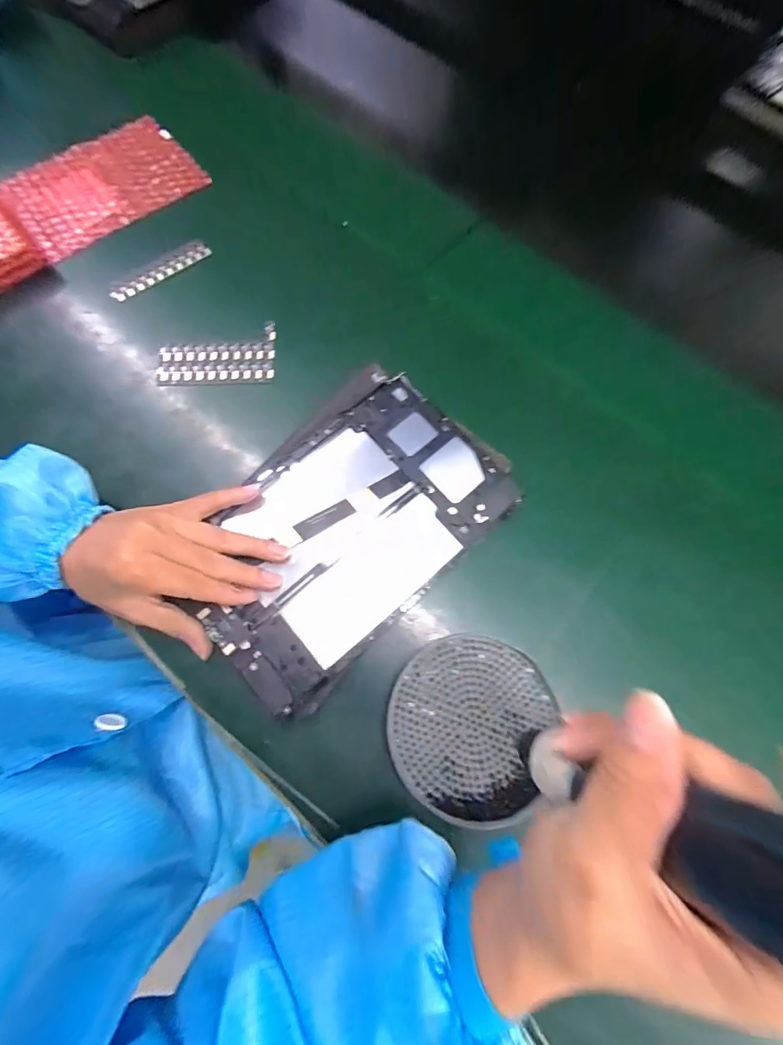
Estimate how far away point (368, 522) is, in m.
0.301
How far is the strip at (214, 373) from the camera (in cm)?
35.5
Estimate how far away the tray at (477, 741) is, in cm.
27.8
